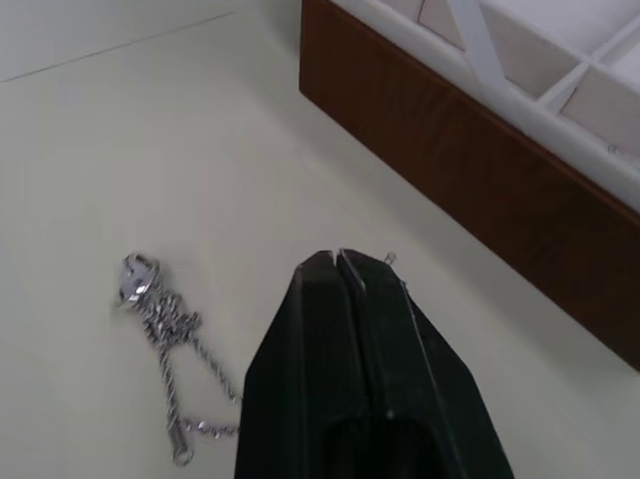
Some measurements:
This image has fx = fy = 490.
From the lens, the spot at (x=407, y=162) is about 19.2cm away.
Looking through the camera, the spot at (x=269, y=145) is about 20.5cm away.
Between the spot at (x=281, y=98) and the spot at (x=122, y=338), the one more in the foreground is the spot at (x=122, y=338).
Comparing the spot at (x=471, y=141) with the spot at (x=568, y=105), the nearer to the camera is the spot at (x=471, y=141).
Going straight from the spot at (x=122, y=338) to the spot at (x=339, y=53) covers 13.2cm.
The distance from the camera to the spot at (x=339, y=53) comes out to 18.6cm.
